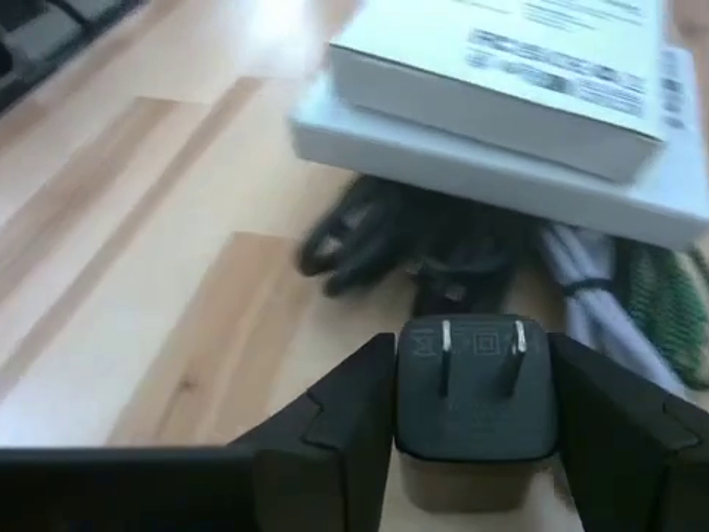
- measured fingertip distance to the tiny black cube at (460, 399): 2.1 cm.
